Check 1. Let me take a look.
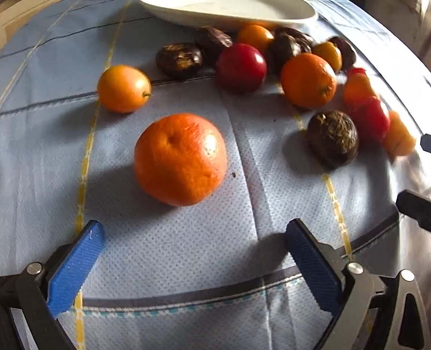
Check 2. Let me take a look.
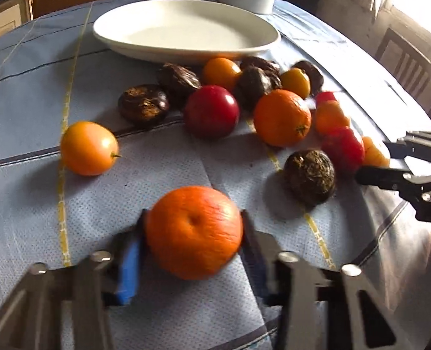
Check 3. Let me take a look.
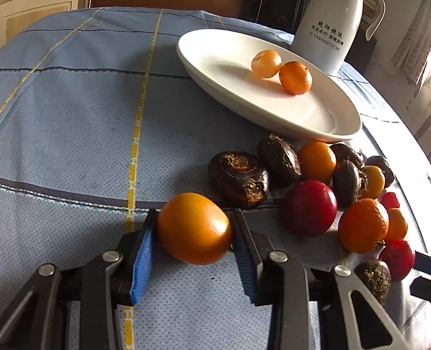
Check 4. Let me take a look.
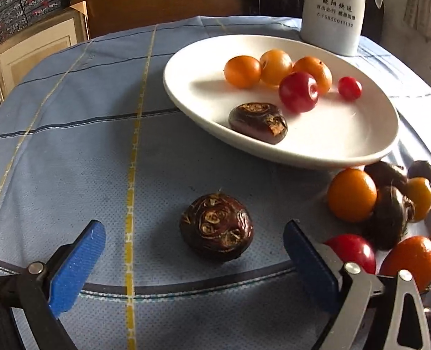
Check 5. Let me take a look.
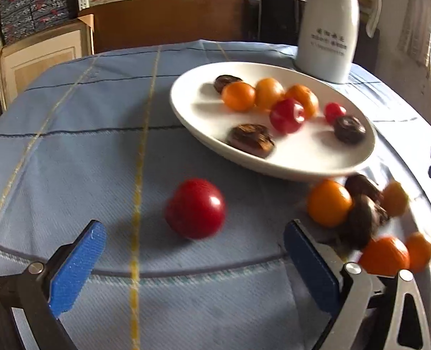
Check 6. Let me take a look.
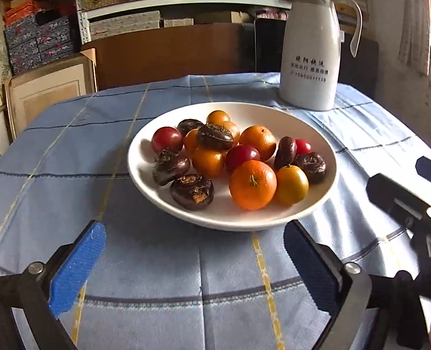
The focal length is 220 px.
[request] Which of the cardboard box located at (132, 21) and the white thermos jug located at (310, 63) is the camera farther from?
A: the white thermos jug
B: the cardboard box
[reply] B
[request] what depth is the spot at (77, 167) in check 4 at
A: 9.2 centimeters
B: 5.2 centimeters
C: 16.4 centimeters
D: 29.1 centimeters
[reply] C
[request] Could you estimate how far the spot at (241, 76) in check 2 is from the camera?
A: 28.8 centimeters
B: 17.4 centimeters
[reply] B
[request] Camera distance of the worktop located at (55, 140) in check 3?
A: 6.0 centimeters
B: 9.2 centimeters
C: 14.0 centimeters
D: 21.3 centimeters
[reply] C
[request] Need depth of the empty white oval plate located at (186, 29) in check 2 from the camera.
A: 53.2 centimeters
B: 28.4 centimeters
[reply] B
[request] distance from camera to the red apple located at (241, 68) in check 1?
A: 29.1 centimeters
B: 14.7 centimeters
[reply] B
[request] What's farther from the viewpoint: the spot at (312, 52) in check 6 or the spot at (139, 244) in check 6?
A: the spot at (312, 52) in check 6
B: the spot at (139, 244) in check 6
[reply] A
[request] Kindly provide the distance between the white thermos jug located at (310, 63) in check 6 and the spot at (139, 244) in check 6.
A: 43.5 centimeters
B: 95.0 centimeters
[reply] A
